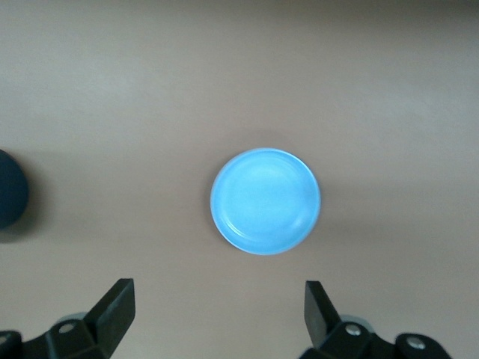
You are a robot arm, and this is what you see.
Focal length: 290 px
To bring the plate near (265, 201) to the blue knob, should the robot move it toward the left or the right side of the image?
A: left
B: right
A: left
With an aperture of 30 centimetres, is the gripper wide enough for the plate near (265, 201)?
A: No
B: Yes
B: Yes
